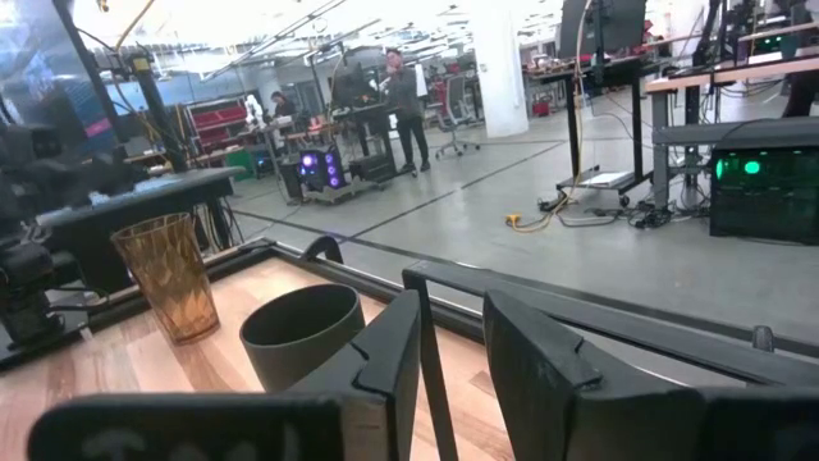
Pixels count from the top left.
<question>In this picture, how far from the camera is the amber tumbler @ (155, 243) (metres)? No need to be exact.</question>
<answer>0.49 metres.</answer>
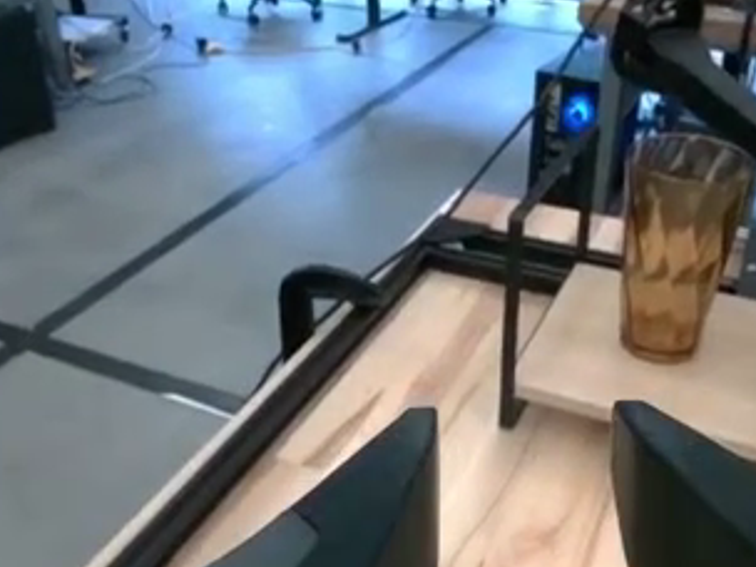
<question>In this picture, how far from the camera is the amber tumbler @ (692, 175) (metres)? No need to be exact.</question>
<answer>0.59 metres.</answer>
